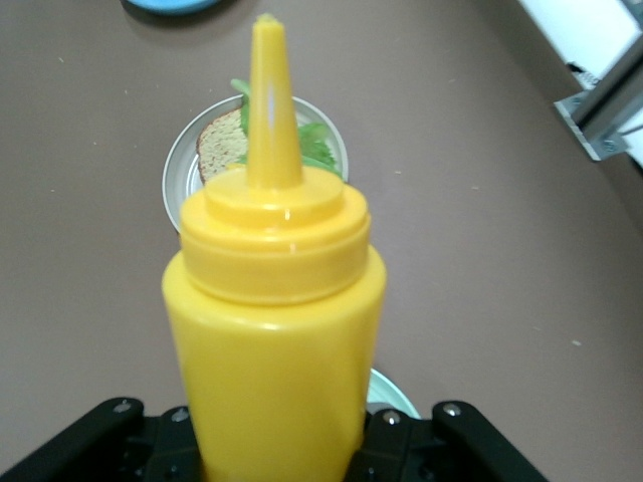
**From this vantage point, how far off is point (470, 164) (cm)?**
42.3 centimeters

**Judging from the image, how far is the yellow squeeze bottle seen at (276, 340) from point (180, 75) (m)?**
0.516 meters

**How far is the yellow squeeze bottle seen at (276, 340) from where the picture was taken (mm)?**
76 millimeters

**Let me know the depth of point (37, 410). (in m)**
0.384 meters

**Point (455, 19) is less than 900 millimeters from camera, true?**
yep

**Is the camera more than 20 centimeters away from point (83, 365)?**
yep

